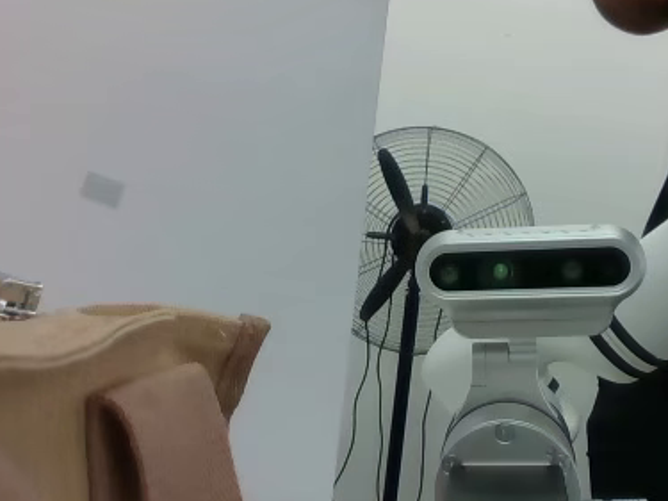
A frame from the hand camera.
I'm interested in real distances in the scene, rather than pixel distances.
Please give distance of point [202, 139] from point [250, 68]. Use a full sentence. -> The estimated distance from point [250, 68] to point [202, 139] is 6.4 cm.
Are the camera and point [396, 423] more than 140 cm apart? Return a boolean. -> true
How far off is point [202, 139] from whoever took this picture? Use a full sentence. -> The range from the camera to point [202, 139] is 82.4 cm.
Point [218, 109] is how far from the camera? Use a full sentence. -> The z-distance from the camera to point [218, 109] is 82.3 cm.
